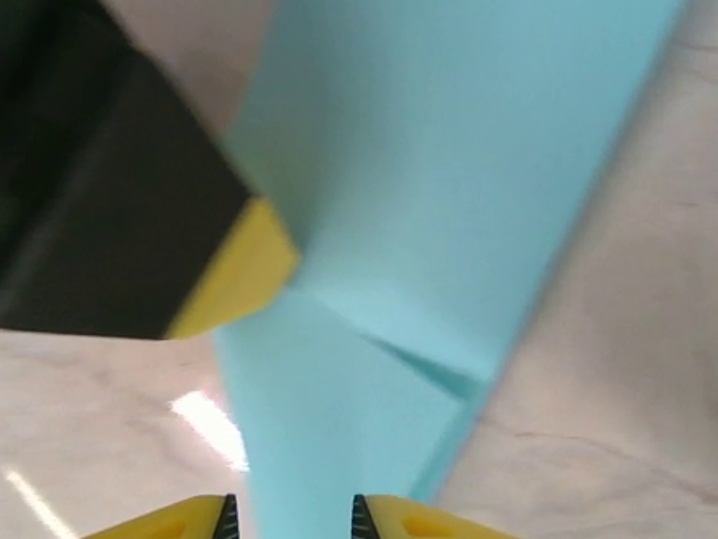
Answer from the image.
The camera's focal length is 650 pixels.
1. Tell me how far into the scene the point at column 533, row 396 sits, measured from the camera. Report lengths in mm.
146
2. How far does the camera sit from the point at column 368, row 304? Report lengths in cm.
16.1
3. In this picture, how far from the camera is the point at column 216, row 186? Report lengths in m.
0.123
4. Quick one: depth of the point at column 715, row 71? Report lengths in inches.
5.3
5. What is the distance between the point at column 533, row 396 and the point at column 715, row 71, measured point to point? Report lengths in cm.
7.5
